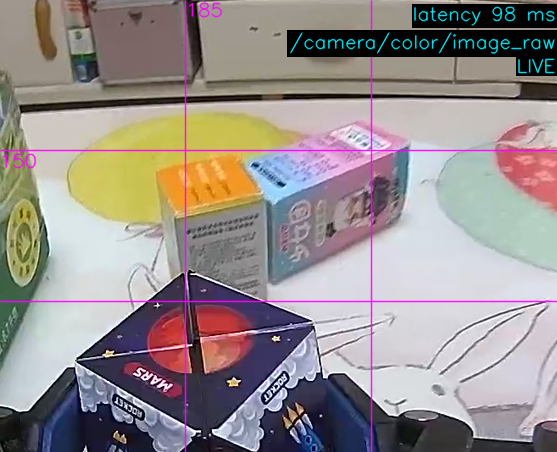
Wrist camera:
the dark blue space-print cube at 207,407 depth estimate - 11.8 centimeters
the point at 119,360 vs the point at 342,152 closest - the point at 119,360
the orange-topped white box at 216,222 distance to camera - 25.5 centimeters
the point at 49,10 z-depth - 121.6 centimeters
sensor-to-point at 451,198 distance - 34.3 centimeters
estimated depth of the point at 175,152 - 39.3 centimeters
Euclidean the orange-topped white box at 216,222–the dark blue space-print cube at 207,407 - 14.3 centimeters
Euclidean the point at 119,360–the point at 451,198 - 25.5 centimeters
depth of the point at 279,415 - 12.3 centimeters
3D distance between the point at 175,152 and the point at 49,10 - 100.4 centimeters
